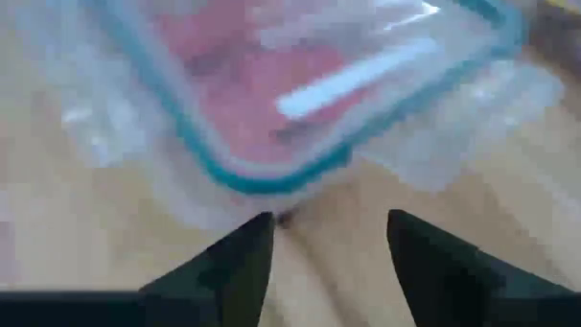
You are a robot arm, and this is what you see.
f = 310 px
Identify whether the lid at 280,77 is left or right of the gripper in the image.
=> left
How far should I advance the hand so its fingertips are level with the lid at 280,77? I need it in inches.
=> 5.8
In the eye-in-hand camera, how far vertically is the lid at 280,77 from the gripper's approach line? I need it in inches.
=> up 1.6
